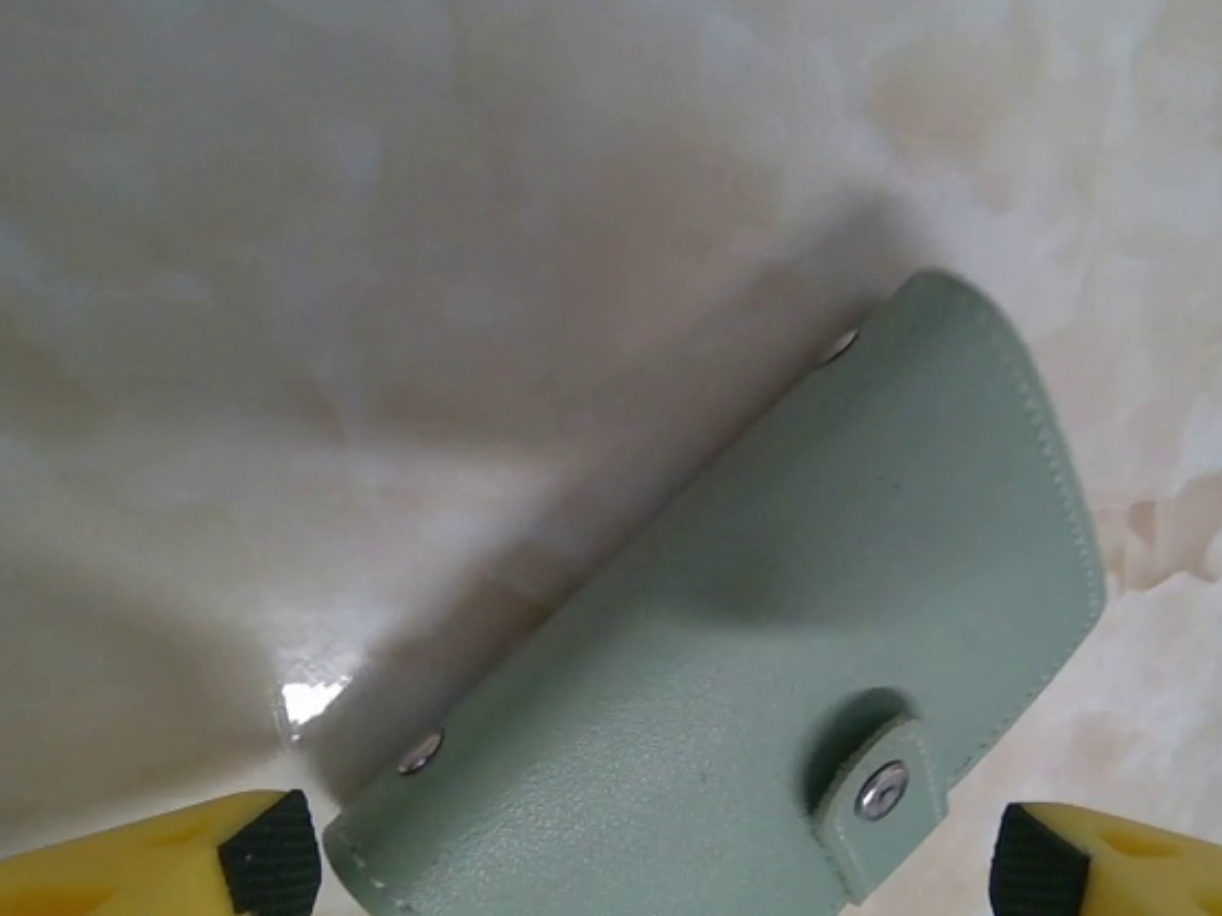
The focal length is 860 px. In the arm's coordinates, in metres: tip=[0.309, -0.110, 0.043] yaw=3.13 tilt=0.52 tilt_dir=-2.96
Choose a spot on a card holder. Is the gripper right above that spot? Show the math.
Card holder: pixel (750, 740)
Going straight down, the gripper lands at: (608, 782)
Gap right in the image ≈ 0.021 m
Gap up in the image ≈ -0.001 m
Image right, in the arm's axes = (cos(yaw), sin(yaw)) = (cos(3.13), sin(3.13)) = (-1.000, 0.012)
Image up, in the arm's axes = (-sin(yaw), cos(yaw)) = (-0.012, -1.000)
Move = gap right · image right + gap up · image up = 0.021 · (-1.000, 0.012) + (-0.001) · (-0.012, -1.000) = (-0.021, 0.001) m
New position = tip + move = (0.309, -0.110) + (-0.021, 0.001) = (0.288, -0.109) m
Length of the move = √((-0.021)² + 0.001²) = 0.021 m
Lined up (within 0.02 m)? 0.021 ≥ 0.02, so no
